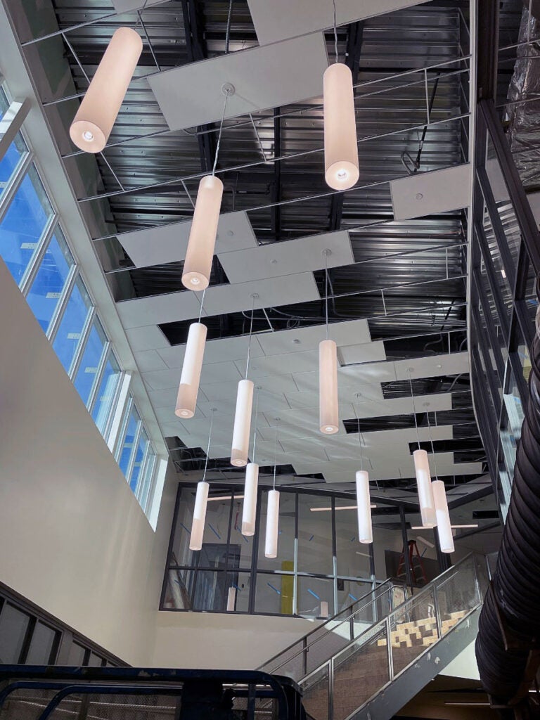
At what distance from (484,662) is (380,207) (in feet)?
21.1

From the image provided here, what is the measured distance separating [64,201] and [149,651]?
10.6 meters

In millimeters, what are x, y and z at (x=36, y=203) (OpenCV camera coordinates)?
(-3144, -2104, 7594)

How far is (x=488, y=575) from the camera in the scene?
10.9 metres

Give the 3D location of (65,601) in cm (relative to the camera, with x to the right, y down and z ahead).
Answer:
(-296, 348, 815)

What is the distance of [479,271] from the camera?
7402mm

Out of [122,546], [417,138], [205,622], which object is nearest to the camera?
[417,138]

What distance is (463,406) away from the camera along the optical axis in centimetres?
1328

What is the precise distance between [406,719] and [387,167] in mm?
11067

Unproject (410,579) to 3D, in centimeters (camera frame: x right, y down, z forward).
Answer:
(369, 577, 1488)

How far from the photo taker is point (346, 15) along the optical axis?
560 cm

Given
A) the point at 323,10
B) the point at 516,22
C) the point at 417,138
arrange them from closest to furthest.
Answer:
the point at 323,10 → the point at 516,22 → the point at 417,138

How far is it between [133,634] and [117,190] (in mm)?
9055

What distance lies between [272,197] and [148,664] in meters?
10.9

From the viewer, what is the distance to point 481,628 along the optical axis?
20.6 ft

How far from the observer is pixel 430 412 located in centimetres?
1338

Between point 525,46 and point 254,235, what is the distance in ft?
13.3

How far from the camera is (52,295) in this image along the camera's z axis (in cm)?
807

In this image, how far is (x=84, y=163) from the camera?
823 cm

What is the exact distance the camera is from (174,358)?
35.8ft

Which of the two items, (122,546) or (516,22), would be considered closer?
(516,22)

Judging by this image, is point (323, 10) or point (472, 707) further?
point (472, 707)

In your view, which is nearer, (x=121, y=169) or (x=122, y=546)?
(x=121, y=169)
